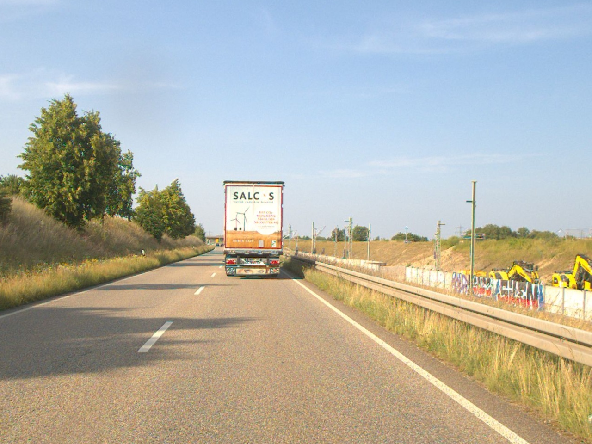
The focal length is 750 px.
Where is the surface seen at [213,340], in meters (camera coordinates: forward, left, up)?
(11.83, 1.32, -1.80)

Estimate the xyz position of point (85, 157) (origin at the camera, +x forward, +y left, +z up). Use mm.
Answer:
(47281, 13425, 3919)

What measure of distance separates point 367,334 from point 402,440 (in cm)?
707

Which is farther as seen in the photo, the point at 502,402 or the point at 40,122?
the point at 40,122

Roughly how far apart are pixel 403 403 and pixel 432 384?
1171 mm

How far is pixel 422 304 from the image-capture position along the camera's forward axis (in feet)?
44.3

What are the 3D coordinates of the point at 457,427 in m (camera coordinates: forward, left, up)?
(6.42, -1.38, -1.68)

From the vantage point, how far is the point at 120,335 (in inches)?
492

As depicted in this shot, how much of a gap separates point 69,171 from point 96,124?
11.7 feet

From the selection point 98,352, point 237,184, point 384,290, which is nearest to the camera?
point 98,352

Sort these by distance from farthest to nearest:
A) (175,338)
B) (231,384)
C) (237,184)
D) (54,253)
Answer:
(54,253), (237,184), (175,338), (231,384)

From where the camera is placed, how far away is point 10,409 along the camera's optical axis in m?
6.86

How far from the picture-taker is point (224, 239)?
31.3 metres

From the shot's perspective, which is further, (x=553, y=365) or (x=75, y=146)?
(x=75, y=146)

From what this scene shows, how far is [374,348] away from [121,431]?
5.77 metres

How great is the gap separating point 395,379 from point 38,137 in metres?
42.8

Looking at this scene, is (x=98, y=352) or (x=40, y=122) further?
(x=40, y=122)

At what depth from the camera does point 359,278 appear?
21.6 meters

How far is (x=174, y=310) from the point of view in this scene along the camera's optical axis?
1720 centimetres

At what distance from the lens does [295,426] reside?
629cm

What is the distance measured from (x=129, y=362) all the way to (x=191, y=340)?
233 centimetres

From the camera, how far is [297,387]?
26.5 feet

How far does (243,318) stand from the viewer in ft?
50.8
